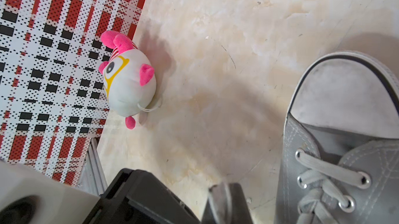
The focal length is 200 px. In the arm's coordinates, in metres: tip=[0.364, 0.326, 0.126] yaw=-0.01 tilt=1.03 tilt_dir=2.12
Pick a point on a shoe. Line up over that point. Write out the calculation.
Shoe: at (350, 159)
Where the gripper would land: (289, 188)
Error right in the image ≈ 0.045 m
Error up in the image ≈ 0.018 m
Image right, in the arm's axes = (cos(yaw), sin(yaw)) = (cos(-0.01), sin(-0.01)) = (1.000, -0.010)
Image up, in the arm's axes = (-sin(yaw), cos(yaw)) = (0.010, 1.000)
Move = error right * image right + error up * image up = 0.045 * (1.000, -0.010) + 0.018 * (0.010, 1.000) = (0.045, 0.018) m
Target = tip + move = (0.364, 0.326) + (0.045, 0.018) = (0.409, 0.344) m
Length of the move = sqrt(0.045^2 + 0.018^2) = 0.048 m
Lined up to begin with (within 0.02 m)? 0.048 >= 0.02, so no
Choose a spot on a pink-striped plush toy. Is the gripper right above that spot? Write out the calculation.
Pink-striped plush toy: at (128, 83)
Where the gripper would land: (289, 188)
Error right in the image ≈ -0.268 m
Error up in the image ≈ 0.140 m
Image right, in the arm's axes = (cos(yaw), sin(yaw)) = (cos(-0.01), sin(-0.01)) = (1.000, -0.010)
Image up, in the arm's axes = (-sin(yaw), cos(yaw)) = (0.010, 1.000)
Move = error right * image right + error up * image up = -0.268 * (1.000, -0.010) + 0.140 * (0.010, 1.000) = (-0.267, 0.143) m
Target = tip + move = (0.364, 0.326) + (-0.267, 0.143) = (0.097, 0.469) m
Length of the move = sqrt((-0.267)^2 + 0.143^2) = 0.303 m
Lined up (within 0.02 m)? 0.303 >= 0.02, so no
